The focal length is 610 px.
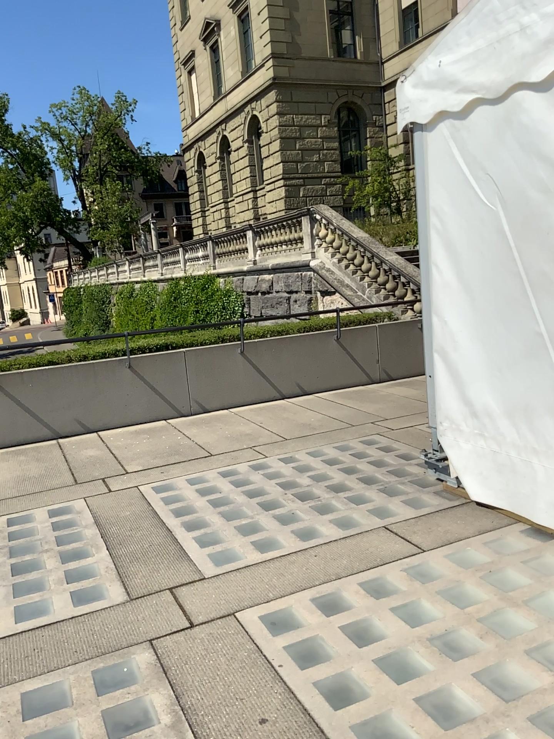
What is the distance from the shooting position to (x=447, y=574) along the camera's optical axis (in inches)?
120

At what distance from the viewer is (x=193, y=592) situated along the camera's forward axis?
3.11 m

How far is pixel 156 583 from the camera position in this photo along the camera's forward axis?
324cm

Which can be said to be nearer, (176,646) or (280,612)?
(176,646)

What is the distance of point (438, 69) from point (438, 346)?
66.0 inches

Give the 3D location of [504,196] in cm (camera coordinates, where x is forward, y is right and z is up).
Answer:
(333, 125, 90)

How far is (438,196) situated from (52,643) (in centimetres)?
325

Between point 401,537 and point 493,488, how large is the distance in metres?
0.68

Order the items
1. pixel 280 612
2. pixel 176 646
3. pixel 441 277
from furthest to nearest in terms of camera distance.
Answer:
pixel 441 277 → pixel 280 612 → pixel 176 646

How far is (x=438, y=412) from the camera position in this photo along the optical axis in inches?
160

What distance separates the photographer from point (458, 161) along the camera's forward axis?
3.61 meters

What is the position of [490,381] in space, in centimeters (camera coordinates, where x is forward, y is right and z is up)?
(367, 129, -12)

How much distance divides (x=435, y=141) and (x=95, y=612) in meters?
3.26

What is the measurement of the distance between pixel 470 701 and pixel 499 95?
290 cm

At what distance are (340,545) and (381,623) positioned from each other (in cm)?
84

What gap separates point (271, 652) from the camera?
2.55 meters

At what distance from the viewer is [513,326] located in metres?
3.43

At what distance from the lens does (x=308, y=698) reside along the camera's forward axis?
2246 millimetres

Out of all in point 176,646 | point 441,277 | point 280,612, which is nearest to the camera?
point 176,646

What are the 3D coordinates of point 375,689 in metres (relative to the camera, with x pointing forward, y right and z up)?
(2.27, 0.37, -1.22)

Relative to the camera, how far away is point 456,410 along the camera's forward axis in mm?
3951
